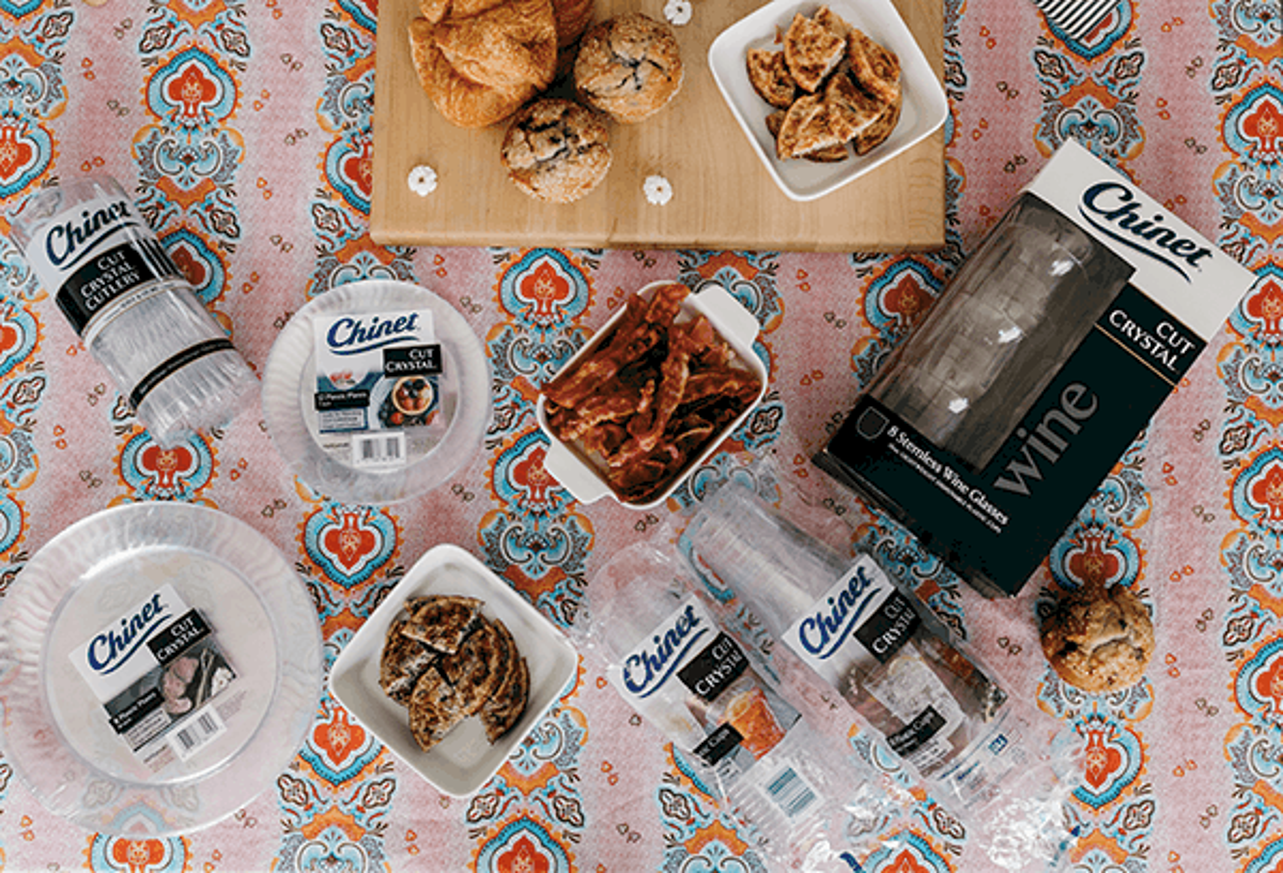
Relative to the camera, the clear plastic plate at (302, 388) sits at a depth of 84.0 cm.
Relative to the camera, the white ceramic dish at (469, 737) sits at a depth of 81.4 cm.
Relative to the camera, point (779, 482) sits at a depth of 84.7 cm.
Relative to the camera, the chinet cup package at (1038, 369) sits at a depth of 75.6 cm.
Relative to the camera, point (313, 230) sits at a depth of 86.0 cm.
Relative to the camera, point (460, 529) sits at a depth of 85.0 cm.
